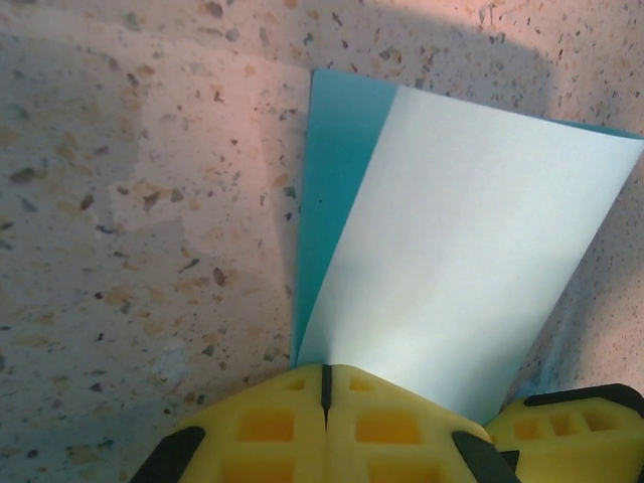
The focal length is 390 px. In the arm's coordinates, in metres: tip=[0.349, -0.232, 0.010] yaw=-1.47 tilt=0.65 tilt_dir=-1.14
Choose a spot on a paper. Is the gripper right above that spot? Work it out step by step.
Paper: pixel (479, 205)
Going straight down, the gripper lands at: (321, 380)
Offset right in the image ≈ 0.041 m
Offset up in the image ≈ 0.039 m
Image right, in the arm's axes = (cos(yaw), sin(yaw)) = (cos(-1.47), sin(-1.47)) = (0.101, -0.995)
Image up, in the arm's axes = (-sin(yaw), cos(yaw)) = (0.995, 0.101)
Move = offset right × image right + offset up × image up = 0.041 × (0.101, -0.995) + 0.039 × (0.995, 0.101) = (0.043, -0.037) m
Goal = tip + move = (0.349, -0.232) + (0.043, -0.037) = (0.392, -0.269) m
Distance to move = √(0.043² + (-0.037)²) = 0.057 m
Lined up (within 0.02 m)? 0.057 ≥ 0.02, so no
